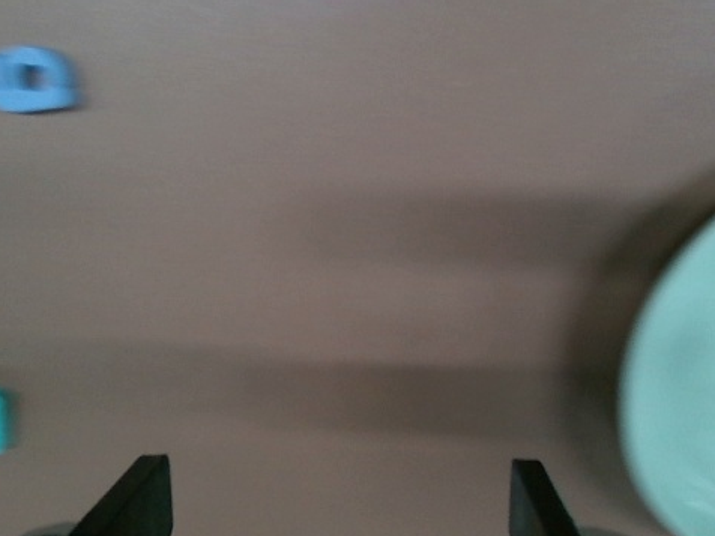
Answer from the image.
If I'm looking through this camera, how far away is point (185, 488), in cm?
=> 28.8
Depth-wise, how much farther is point (609, 431) than point (711, 41), in cm?
=> 4.9
Please tell me the depth of point (708, 452) as seen from the camera. [cm]
=> 26.2
